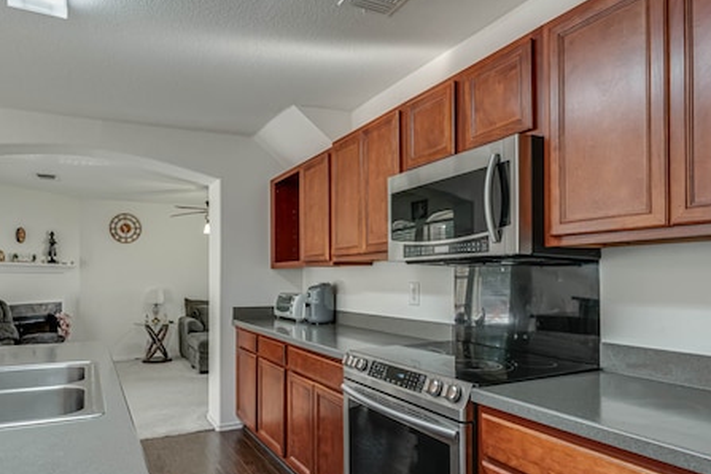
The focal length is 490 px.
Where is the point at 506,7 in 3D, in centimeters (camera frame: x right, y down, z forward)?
(66, -101, 236)

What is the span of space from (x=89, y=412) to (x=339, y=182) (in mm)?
2131

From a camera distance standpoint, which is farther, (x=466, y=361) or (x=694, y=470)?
(x=466, y=361)

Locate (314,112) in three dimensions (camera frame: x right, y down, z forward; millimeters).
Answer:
(-307, -878, 3547)

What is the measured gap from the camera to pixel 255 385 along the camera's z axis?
339 centimetres

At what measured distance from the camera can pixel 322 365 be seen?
2.49m

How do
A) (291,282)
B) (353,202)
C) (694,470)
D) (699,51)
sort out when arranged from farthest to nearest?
(291,282), (353,202), (699,51), (694,470)

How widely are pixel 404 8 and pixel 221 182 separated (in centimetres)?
217

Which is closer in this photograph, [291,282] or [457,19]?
[457,19]

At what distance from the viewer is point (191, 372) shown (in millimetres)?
5986

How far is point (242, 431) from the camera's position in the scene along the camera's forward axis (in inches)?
148

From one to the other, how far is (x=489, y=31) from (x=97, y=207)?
6156mm

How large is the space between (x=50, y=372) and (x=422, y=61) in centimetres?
246

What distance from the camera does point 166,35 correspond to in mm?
2419

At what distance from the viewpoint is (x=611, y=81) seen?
1614 millimetres

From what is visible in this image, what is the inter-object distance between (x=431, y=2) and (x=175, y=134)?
233 cm

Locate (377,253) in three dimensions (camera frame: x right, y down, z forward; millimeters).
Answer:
(114, 98, 2724)

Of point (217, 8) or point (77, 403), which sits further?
point (217, 8)

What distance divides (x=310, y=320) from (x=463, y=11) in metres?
2.14

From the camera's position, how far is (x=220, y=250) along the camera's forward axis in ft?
12.7

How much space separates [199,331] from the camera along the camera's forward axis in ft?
21.4

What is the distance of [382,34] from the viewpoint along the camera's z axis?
2.55 metres

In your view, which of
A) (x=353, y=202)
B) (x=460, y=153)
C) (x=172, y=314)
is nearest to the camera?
(x=460, y=153)
